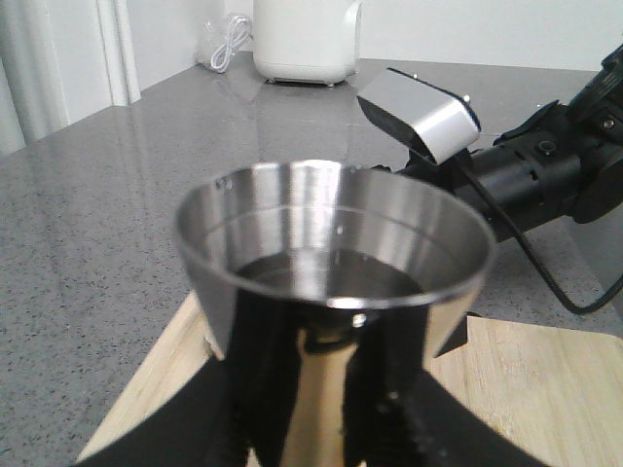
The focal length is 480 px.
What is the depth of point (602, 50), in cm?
115.8
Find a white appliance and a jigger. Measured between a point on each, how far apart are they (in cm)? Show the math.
White appliance: pixel (304, 40), depth: about 89.5 cm
Jigger: pixel (331, 255), depth: about 9.6 cm
Difference across the image: about 33.1 cm
Depth difference = 89.5 - 9.6 = 79.9 cm
Total distance = sqrt(difference across the image^2 + depth difference^2) = sqrt(33.1^2 + 79.9^2) = 86.5 cm
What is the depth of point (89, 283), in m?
0.359
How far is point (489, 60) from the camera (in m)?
1.207
